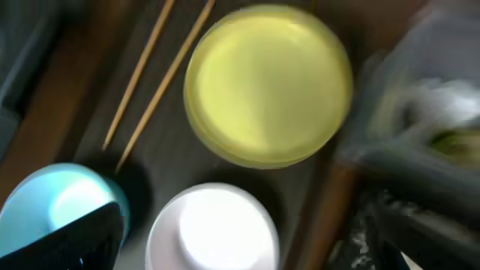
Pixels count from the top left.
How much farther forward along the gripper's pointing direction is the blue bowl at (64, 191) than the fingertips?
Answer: 14.6 cm
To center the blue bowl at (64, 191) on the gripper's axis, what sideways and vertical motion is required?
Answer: left 19.6 cm; down 10.0 cm
